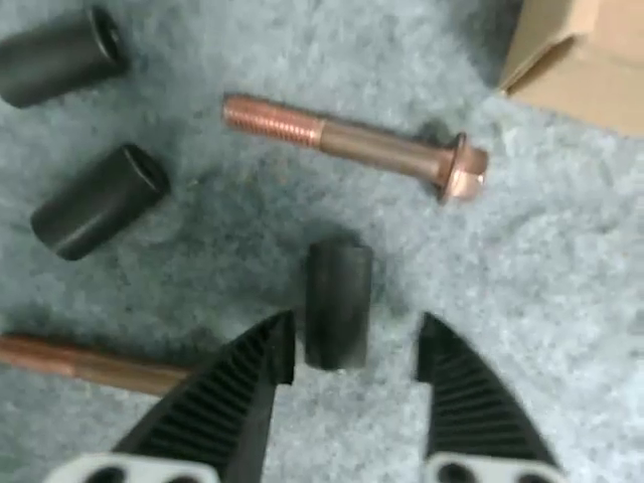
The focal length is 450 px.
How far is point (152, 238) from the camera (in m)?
0.132
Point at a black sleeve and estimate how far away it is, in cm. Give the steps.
Location: (338, 301)
Edges: (304, 302), (369, 304)
Size in pixels = √((369 - 304)² + (304 - 302)²) = 65 px
Physical size ≈ 1.8 cm
Distance from the camera = focal length · physical size / size in pixels = 450 · 1.8 / 65 = 12.5 cm
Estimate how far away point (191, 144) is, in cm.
13.1
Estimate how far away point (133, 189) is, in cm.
11.9
